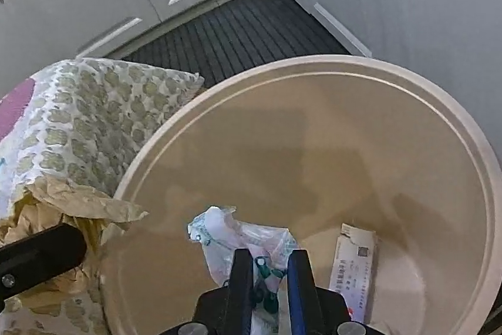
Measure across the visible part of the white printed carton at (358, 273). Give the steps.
Actual span ≈ 5.1 cm
Opposite edges: (331, 270), (374, 276)
Span in pixels = √((374 - 331)² + (276 - 270)²) = 43 px
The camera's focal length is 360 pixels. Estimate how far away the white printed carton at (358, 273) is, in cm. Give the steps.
Distance = focal length · actual span / span in pixels = 360 · 5.1 / 43 = 42.7 cm
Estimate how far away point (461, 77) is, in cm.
43.8
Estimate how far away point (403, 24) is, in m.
0.525
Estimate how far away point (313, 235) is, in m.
0.465
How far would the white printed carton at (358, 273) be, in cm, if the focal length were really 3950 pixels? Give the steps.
Distance = focal length · actual span / span in pixels = 3950 · 5.1 / 43 = 468.5 cm
